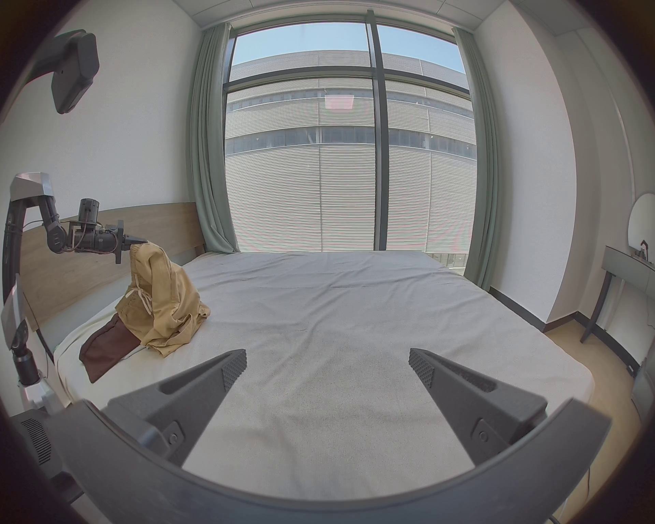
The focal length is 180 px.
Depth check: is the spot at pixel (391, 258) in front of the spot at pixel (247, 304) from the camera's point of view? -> no
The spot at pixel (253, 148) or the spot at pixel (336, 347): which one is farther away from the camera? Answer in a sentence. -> Given the spot at pixel (253, 148) and the spot at pixel (336, 347), the farther one from the lens is the spot at pixel (253, 148).
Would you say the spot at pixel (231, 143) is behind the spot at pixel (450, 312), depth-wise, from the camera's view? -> yes
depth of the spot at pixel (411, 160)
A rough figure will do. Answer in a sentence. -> The camera sees the spot at pixel (411, 160) at a depth of 1.3 m.
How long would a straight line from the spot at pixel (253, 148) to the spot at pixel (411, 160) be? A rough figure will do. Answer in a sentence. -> The distance separating the spot at pixel (253, 148) and the spot at pixel (411, 160) is roughly 1.4 m.
